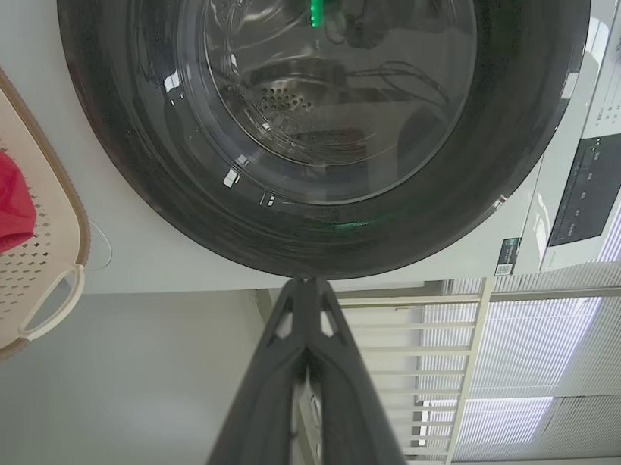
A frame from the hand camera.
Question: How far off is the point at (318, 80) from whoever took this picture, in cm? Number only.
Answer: 44.2

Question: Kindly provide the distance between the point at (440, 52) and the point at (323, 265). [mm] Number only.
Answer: 275

